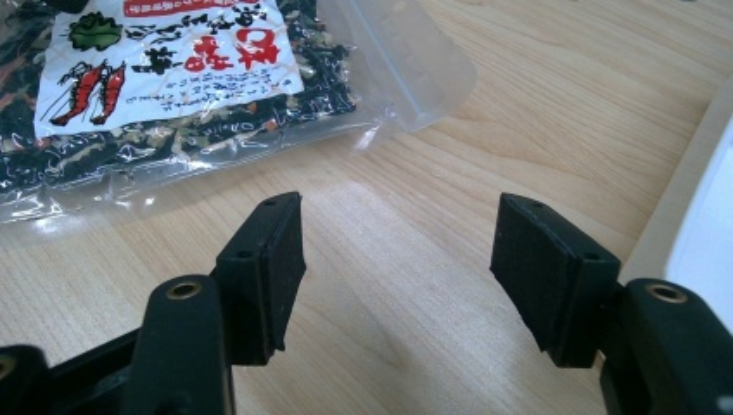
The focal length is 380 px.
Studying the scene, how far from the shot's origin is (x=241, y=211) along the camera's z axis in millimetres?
162

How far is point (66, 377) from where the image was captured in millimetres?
59

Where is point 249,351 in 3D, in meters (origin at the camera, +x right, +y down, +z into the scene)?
(-0.023, 0.029, 0.075)

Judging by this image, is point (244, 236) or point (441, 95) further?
point (441, 95)

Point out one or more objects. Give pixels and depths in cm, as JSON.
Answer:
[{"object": "packet", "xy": [173, 78], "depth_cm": 17.7}]

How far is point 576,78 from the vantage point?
229 mm

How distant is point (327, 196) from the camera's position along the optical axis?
0.170 meters

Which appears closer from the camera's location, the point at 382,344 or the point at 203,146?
the point at 382,344

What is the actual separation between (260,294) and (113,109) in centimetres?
14.4

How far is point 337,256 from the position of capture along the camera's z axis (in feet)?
0.506

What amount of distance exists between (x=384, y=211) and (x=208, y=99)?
0.096 metres

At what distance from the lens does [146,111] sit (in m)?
0.166

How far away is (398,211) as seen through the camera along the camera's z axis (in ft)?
0.551

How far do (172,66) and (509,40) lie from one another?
202 mm

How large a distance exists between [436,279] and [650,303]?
93 mm

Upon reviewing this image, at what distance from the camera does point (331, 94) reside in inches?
7.16

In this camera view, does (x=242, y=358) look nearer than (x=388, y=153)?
Yes

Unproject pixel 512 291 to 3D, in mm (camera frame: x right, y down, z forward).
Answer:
(37, 21, 94)
